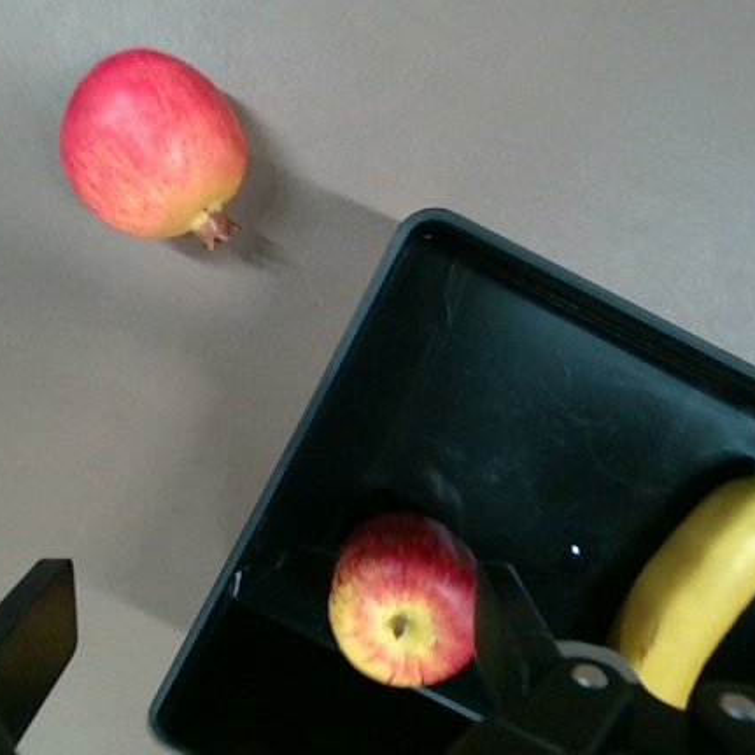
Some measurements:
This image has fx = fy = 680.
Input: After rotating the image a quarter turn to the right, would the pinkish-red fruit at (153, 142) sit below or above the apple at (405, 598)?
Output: Above.
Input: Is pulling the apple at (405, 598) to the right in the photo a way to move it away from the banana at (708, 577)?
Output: No.
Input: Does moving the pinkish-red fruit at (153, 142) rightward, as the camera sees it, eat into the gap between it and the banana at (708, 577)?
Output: Yes.
